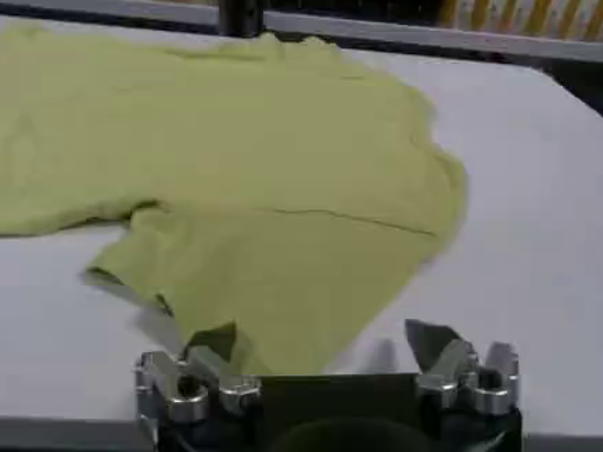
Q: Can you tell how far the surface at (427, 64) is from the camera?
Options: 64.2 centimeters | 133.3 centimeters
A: 64.2 centimeters
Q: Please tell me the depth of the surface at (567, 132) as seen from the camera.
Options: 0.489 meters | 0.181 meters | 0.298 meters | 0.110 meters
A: 0.489 meters
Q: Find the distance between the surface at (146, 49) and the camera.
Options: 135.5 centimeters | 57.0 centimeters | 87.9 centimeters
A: 57.0 centimeters
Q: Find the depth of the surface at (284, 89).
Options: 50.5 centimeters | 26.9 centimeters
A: 50.5 centimeters
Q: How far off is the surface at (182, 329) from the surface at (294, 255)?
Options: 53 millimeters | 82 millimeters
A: 82 millimeters
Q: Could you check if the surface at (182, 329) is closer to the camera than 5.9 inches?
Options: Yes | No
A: No
